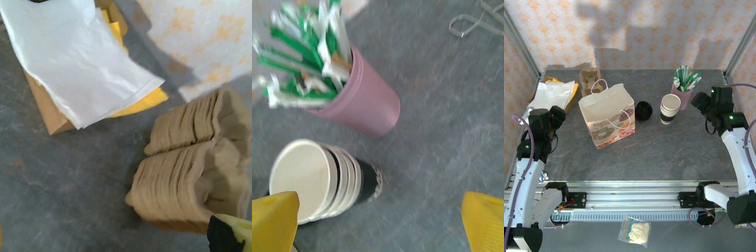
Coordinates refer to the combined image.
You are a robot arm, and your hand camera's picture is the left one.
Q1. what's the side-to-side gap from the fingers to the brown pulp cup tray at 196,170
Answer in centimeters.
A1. About 11.1 cm right, I think.

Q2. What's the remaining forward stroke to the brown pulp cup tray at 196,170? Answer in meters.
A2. 0.163 m or so.

